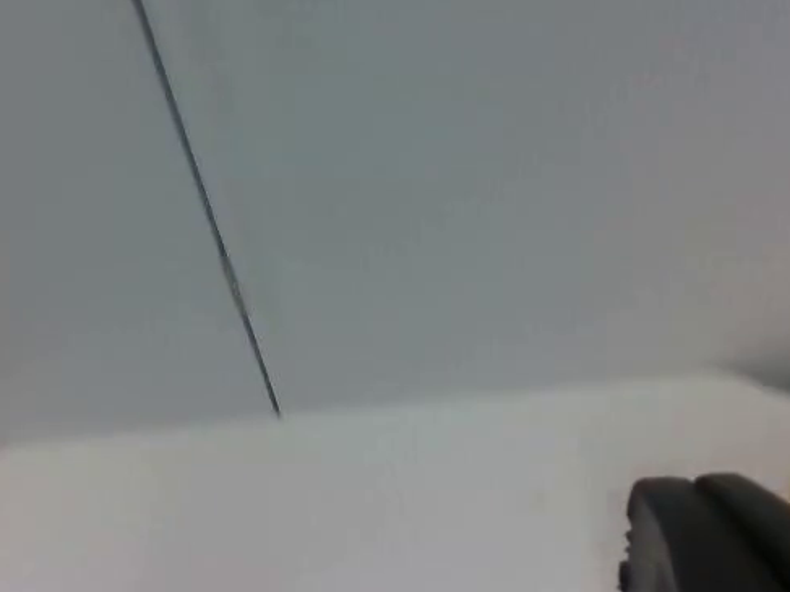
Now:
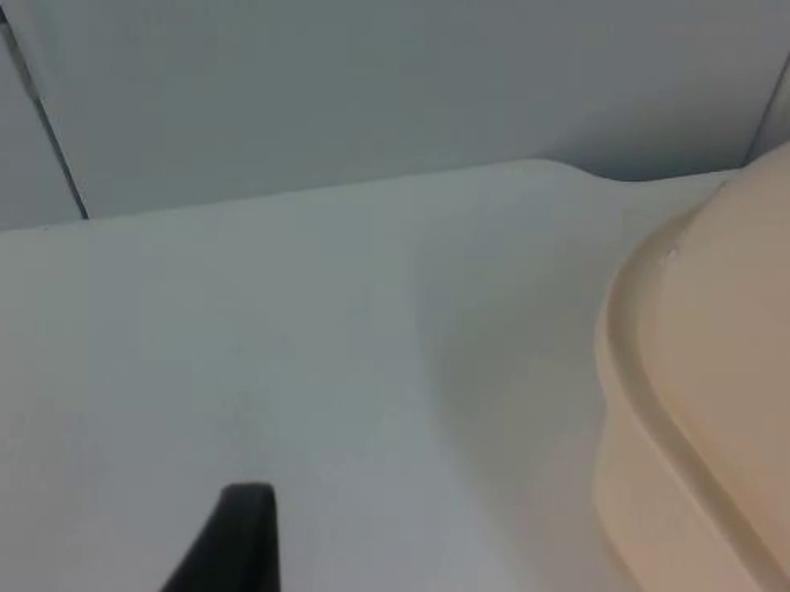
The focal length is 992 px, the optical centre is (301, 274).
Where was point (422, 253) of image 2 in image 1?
[597, 489]
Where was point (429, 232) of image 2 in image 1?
[603, 468]
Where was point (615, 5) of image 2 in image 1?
[779, 261]
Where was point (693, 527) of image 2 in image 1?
out of view
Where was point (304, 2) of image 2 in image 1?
[480, 259]
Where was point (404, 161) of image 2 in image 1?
[578, 397]
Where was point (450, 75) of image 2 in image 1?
[619, 321]
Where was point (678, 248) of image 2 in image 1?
out of view
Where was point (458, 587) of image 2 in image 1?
out of view
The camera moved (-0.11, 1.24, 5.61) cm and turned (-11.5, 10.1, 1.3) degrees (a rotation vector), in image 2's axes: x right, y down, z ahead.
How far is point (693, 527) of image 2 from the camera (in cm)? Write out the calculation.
In image 1: out of view, so can't triangulate
Estimated depth ≈ 33.7 cm
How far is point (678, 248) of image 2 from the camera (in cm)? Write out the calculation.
In image 1: out of view, so can't triangulate
Estimated depth ≈ 33.4 cm
